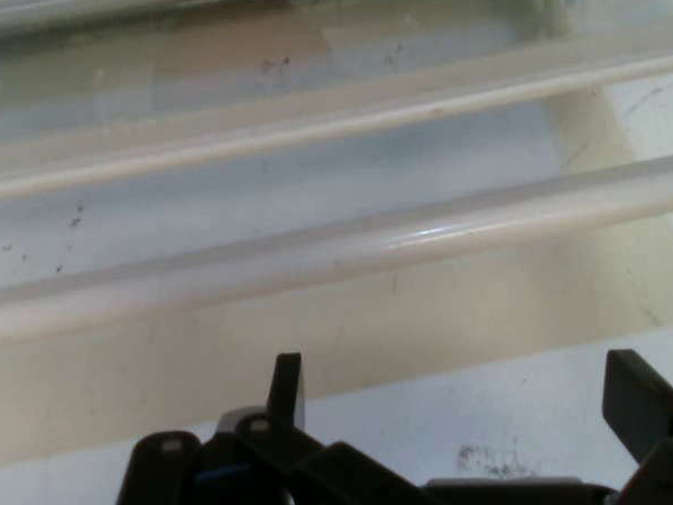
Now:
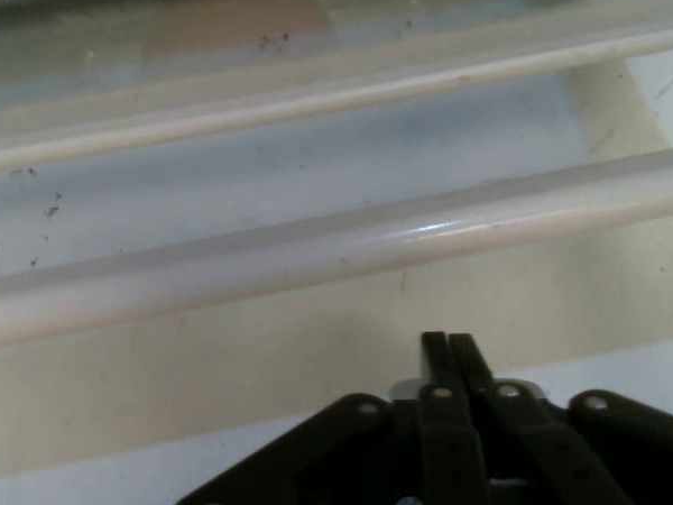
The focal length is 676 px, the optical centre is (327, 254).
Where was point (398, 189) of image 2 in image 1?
[390, 199]
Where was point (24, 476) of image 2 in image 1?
[53, 460]
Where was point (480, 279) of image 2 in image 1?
[464, 281]
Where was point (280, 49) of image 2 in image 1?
[281, 72]
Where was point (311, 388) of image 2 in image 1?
[310, 380]
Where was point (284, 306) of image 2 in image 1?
[286, 307]
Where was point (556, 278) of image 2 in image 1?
[533, 280]
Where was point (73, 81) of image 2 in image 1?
[91, 102]
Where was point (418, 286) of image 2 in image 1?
[408, 288]
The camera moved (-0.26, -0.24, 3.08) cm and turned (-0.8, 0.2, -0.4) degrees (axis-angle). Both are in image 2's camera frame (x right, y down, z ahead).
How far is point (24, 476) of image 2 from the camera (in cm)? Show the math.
Same point in image 1: (53, 460)
Lens distortion: small
Corrected for the turn = (53, 460) rotated by (0.8, -0.2, 0.4) degrees = (50, 448)
Shift in y = 448 - 476 = -28 px
Pixels from centre = 448 - 254 = 194 px
Depth = (focal length * move down - pixels from centre * move ahead) / shift = (676 * (-0.24) - 194 * 3.08) / (-28) = (-162.24 - 597.52) / (-28) = -759.76 / (-28) = 27.1 cm
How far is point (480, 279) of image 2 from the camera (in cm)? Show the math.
Same point in image 1: (464, 281)
Lens distortion: small
Corrected for the turn = (464, 281) rotated by (0.8, -0.2, 0.4) degrees = (461, 272)
Shift in x = 461 - 480 = -19 px
Pixels from centre = 461 - 327 = 134 px
Depth = (focal length * move right - pixels from centre * move ahead) / shift = (676 * (-0.26) - 134 * 3.08) / (-19) = (-175.76 - 412.72) / (-19) = -588.48 / (-19) = 31.0 cm
